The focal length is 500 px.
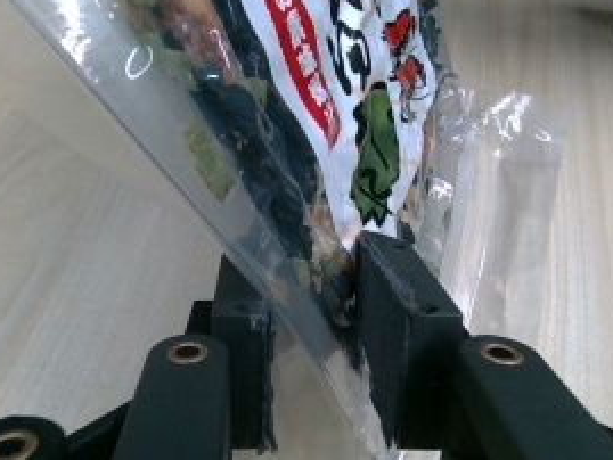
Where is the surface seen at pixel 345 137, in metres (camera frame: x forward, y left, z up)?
(0.107, -0.008, 0.020)

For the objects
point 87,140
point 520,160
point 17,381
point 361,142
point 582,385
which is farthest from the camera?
point 520,160

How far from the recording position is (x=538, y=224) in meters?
0.201

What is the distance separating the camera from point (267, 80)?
0.283 ft

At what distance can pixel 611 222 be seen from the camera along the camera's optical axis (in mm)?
207

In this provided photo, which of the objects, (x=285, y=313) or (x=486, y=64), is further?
(x=486, y=64)

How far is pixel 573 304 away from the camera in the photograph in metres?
0.183

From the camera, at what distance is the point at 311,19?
0.311 feet

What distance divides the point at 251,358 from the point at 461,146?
0.169m

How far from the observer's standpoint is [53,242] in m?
0.165

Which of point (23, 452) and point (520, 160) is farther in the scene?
point (520, 160)

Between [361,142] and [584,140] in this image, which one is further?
[584,140]

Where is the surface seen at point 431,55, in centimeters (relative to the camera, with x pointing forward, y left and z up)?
(17.2, -4.2, 5.9)

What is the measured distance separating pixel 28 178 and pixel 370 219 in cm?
13.4

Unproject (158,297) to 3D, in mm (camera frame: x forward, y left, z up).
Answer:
(160, 49, -22)

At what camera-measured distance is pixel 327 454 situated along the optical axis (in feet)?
0.461

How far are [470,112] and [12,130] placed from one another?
0.645 ft

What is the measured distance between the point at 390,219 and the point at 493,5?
21.1 centimetres

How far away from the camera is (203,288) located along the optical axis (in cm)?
16.4

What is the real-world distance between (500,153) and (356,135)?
0.422 feet

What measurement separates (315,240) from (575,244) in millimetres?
145

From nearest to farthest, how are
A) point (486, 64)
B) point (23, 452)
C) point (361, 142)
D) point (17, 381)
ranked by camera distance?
point (23, 452) → point (361, 142) → point (17, 381) → point (486, 64)

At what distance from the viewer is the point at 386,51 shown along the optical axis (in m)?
0.133
